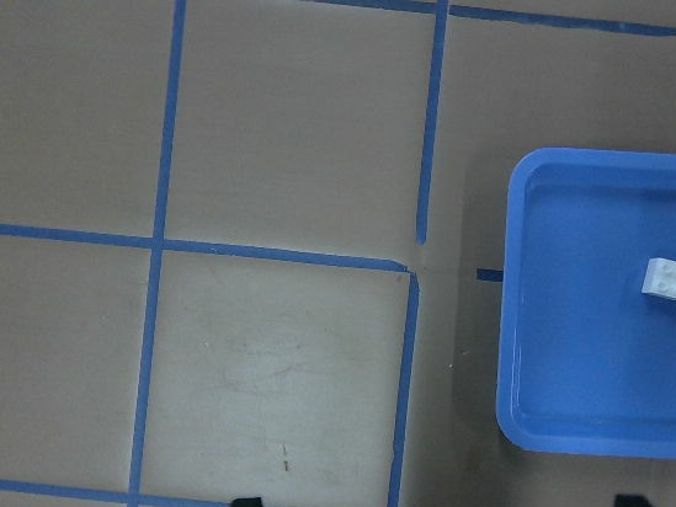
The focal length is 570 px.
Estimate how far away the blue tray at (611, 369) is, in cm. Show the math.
Actual span ≈ 26.2 cm
Edges: (641, 456), (656, 154)
Span in the image = √((656 - 641)² + (456 - 154)²) = 302 px
Depth = focal length × actual span / span in the image = 570 × 26.2 / 302 = 49.5 cm
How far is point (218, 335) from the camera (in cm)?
52.5
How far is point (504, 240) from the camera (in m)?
0.53
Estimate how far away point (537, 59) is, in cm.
52.4
